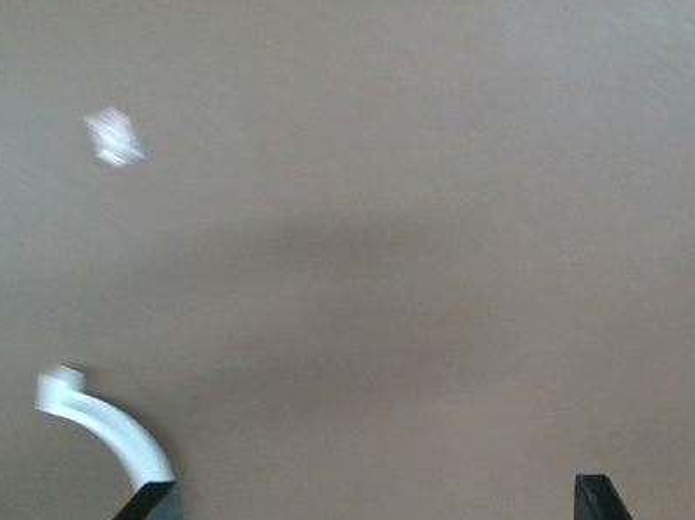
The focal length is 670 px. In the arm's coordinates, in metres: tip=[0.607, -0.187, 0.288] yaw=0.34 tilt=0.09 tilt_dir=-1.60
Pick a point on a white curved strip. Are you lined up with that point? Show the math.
White curved strip: at (63, 398)
Spot straight below the gripper: (423, 257)
Gap right in the picture: about -0.252 m
Gap up in the picture: about -0.095 m
Picture right, in the arm's axes = (cos(yaw), sin(yaw)) = (cos(0.34), sin(0.34)) = (0.943, 0.333)
Picture up, in the arm's axes = (-sin(yaw), cos(yaw)) = (-0.333, 0.943)
Move = gap right * picture right + gap up * picture up = -0.252 * (0.943, 0.333) + (-0.095) * (-0.333, 0.943) = (-0.206, -0.174) m
New position = tip + move = (0.607, -0.187) + (-0.206, -0.174) = (0.401, -0.361) m
Distance to move = sqrt((-0.206)^2 + (-0.174)^2) = 0.270 m
Lined up (within 0.02 m)? 0.270 >= 0.02, so no
